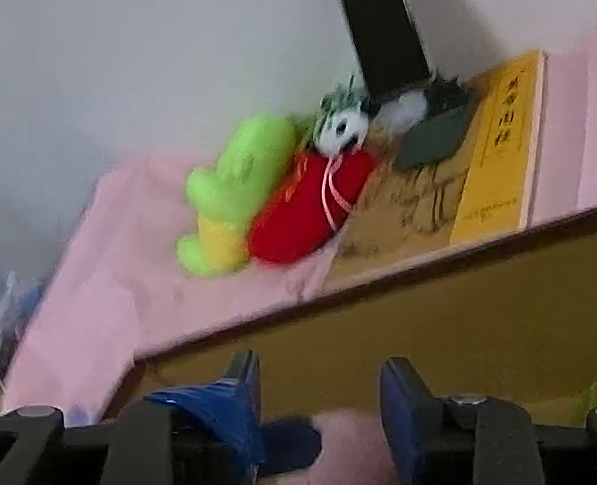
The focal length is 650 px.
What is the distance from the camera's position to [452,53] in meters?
0.616

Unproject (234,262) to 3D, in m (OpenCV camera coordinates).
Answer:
(-0.065, 0.020, 0.672)

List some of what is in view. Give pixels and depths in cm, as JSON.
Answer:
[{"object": "pink plush", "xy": [337, 455], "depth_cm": 25.8}, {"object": "small panda", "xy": [342, 130], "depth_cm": 60.2}, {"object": "box", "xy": [417, 286], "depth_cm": 29.0}, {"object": "red plush", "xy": [310, 206], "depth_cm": 61.1}, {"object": "green-yellow plush", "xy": [230, 188], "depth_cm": 64.4}]

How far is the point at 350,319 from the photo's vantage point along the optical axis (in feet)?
1.048

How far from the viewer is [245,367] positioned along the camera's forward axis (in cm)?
12.7

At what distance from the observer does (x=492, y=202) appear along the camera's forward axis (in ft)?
1.505

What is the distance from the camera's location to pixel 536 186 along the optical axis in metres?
0.442

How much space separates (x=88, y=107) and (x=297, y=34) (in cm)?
34.5

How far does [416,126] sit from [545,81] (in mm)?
133

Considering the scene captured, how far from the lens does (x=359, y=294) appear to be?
0.307 m

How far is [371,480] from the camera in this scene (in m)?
0.250

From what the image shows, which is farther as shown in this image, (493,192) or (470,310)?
(493,192)

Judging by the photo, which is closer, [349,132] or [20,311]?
[349,132]

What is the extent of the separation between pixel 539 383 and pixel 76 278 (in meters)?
0.625

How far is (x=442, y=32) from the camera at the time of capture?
60.3 cm

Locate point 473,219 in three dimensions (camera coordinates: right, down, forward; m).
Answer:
(0.124, -0.016, 0.459)

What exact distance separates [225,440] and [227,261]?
575 mm

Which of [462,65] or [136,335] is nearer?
[462,65]
